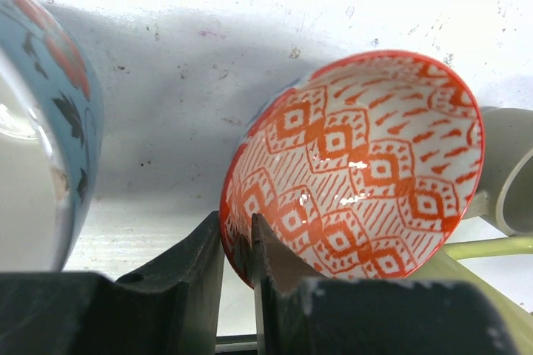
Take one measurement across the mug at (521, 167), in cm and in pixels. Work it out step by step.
Physical size ≈ 6.5 cm
Opposite edges: (511, 234), (531, 111)
Size in pixels = √((531 - 511)² + (234 - 111)²) = 125 px
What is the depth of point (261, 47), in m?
0.151
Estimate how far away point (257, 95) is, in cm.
16.1
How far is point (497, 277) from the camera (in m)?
0.276
